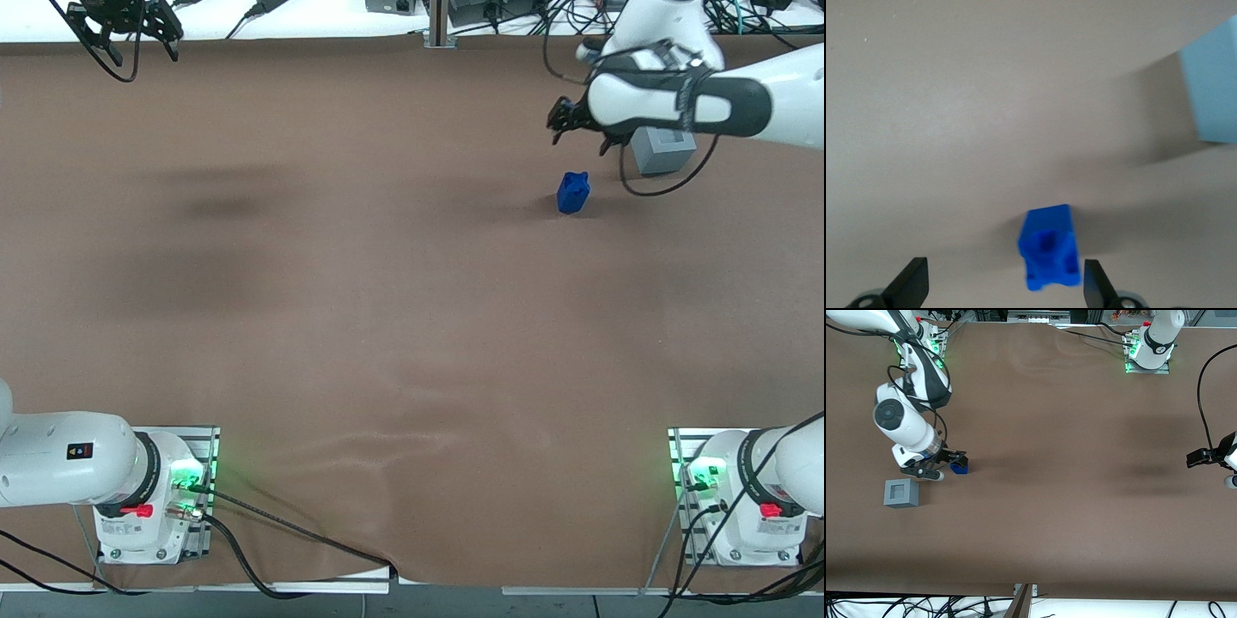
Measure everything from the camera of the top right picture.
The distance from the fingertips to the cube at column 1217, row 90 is 0.207m.
